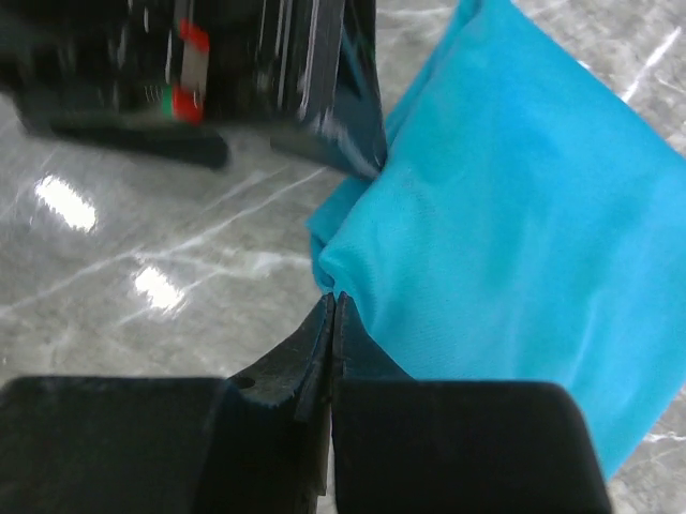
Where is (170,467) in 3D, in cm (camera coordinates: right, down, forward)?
(-1.3, 1.5, 3.0)

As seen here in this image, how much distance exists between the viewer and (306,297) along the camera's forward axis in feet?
0.74

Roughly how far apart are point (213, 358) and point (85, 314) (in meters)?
0.07

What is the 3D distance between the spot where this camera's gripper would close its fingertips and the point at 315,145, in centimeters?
6.0

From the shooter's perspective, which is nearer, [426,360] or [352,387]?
[352,387]

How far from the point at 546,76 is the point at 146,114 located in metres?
0.20

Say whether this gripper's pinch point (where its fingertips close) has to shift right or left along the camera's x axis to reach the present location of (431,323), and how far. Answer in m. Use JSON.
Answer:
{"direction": "right", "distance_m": 0.045}

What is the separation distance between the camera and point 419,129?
0.689 ft

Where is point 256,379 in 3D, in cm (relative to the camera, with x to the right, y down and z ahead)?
(-1.7, 2.3, 7.7)

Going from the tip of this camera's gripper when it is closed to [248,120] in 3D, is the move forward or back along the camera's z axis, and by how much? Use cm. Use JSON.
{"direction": "back", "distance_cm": 5.5}

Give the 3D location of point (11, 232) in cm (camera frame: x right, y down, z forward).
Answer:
(-16.4, -1.1, 20.1)

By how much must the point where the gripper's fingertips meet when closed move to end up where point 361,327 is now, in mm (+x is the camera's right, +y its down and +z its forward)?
(8, 1, -37)

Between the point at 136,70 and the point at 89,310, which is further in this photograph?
the point at 89,310

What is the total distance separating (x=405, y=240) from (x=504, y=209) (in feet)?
0.18

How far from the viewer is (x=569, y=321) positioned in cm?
22.0

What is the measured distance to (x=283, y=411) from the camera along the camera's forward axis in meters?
0.04

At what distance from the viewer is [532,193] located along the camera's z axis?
0.704 ft

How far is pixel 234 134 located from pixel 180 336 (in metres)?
0.11

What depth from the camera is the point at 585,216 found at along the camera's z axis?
0.725ft

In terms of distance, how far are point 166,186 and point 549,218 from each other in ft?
0.64

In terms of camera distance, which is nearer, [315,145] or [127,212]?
[315,145]

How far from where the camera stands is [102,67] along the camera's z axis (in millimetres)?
96

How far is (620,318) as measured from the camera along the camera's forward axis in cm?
22.8

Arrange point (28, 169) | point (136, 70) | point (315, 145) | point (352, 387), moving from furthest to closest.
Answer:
point (28, 169) > point (315, 145) > point (136, 70) > point (352, 387)

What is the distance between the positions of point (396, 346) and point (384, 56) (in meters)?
0.15

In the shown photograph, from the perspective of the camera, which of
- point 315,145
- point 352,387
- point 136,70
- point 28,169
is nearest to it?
point 352,387

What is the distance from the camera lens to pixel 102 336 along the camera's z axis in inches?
8.26
